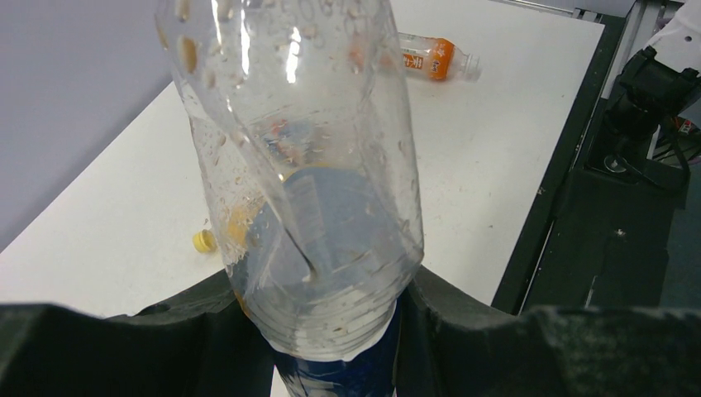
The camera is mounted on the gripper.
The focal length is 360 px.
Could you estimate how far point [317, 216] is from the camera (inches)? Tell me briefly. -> About 3.2 in from the camera.
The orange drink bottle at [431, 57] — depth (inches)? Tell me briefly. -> The orange drink bottle at [431, 57] sits about 23.2 in away.
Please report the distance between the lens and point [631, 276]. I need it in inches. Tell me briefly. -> 17.2 in or so.
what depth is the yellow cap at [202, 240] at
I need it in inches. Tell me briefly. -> Somewhere near 19.8 in.
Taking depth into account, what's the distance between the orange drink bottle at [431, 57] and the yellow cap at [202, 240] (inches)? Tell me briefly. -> About 18.1 in.
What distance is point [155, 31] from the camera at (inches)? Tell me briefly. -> Close to 25.7 in.
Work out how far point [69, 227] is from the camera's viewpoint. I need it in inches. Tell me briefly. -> 22.9 in or so.
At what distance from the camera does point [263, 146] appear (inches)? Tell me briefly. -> That's 3.2 in.
